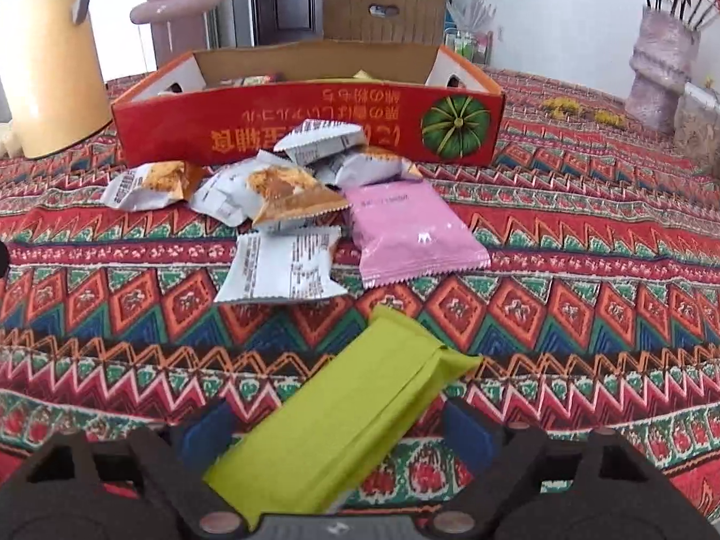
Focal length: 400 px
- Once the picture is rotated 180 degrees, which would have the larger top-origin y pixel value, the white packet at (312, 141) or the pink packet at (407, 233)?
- The white packet
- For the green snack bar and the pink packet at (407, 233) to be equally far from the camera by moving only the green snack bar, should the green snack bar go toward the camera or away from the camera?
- Away from the camera
